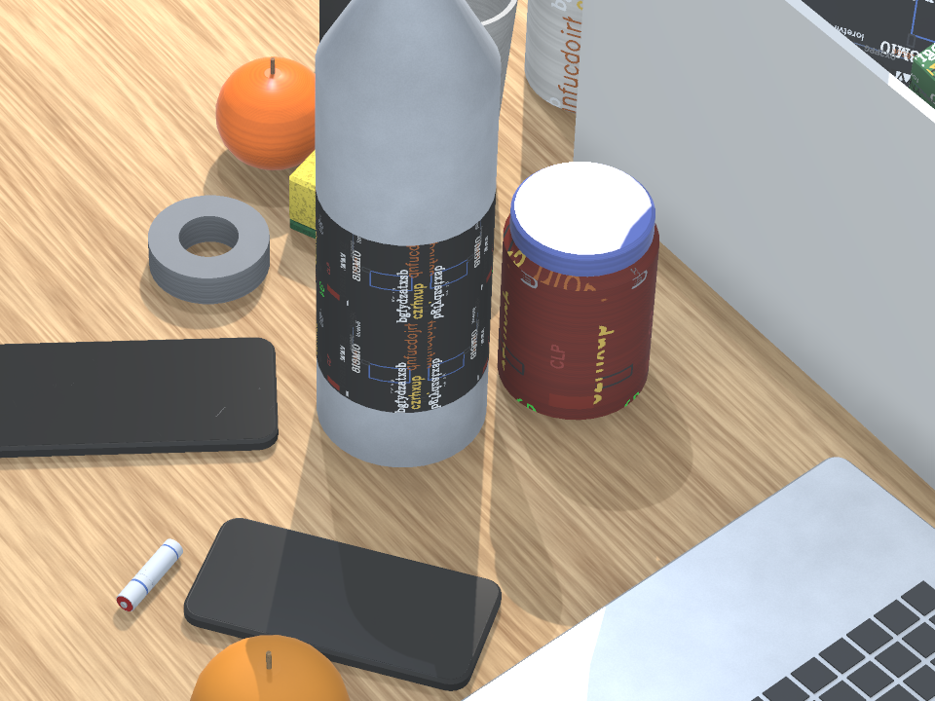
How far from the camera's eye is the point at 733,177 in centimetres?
186.7

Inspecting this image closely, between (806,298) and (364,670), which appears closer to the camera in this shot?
(364,670)

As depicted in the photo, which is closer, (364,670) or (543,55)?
(364,670)

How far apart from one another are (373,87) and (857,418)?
1.154 feet

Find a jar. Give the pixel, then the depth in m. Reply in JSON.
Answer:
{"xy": [578, 290], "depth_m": 1.787}

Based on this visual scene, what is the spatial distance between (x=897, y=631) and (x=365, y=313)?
301 mm

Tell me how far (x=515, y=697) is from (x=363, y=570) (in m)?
0.11

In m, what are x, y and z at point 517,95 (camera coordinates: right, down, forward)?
(0.028, -0.144, 2.039)

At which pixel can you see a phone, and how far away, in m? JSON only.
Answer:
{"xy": [345, 603], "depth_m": 1.757}

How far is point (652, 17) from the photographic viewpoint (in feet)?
6.13

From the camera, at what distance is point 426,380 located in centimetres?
179.1

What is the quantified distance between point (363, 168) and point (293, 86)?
0.884 ft

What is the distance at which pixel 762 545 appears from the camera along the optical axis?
178.6cm

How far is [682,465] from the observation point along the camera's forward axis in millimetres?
1839

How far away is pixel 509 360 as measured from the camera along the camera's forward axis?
184.9 cm

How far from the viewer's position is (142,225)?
1.96 meters

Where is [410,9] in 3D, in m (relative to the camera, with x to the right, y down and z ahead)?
(-0.026, -0.156, 1.653)

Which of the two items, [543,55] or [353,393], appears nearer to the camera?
[353,393]

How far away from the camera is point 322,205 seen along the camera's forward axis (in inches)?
68.49
